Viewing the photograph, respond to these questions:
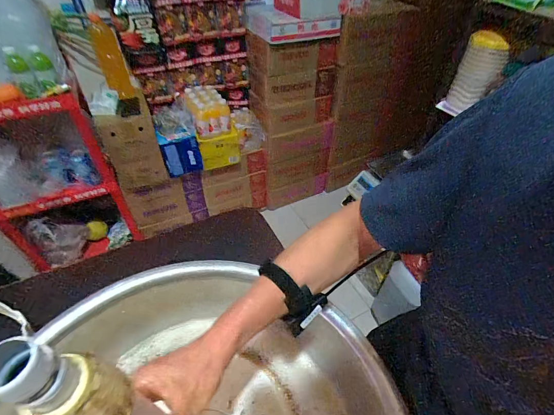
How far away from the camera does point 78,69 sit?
3.974ft

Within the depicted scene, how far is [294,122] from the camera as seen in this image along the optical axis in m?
1.563

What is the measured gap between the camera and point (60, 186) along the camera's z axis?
124.3 cm

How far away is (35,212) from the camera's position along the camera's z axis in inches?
48.49

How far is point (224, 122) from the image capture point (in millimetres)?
1389

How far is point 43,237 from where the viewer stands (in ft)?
4.415

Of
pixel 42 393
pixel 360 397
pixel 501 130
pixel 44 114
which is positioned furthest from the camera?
pixel 44 114

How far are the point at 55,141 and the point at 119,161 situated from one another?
9.63 inches

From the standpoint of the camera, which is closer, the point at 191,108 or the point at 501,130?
the point at 501,130

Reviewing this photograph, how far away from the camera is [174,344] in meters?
0.600

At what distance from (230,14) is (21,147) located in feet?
3.256

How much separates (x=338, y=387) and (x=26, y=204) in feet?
4.308

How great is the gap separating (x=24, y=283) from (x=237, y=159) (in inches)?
37.66

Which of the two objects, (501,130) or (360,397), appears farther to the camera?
(501,130)

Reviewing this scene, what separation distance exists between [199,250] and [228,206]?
30.89 inches

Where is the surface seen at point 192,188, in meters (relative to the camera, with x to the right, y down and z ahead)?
(-0.432, -0.097, 1.556)

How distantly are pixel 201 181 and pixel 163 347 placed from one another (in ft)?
3.446

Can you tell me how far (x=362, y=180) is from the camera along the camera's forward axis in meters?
1.240

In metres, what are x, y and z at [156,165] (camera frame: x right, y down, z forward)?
(-0.555, -0.194, 1.407)

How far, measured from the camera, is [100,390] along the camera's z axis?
0.177 metres

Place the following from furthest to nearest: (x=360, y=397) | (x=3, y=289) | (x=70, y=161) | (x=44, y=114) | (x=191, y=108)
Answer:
(x=191, y=108) > (x=70, y=161) > (x=44, y=114) > (x=3, y=289) > (x=360, y=397)

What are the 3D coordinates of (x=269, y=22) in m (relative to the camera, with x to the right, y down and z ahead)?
(-0.032, -0.810, 1.324)

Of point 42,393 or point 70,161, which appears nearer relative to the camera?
point 42,393
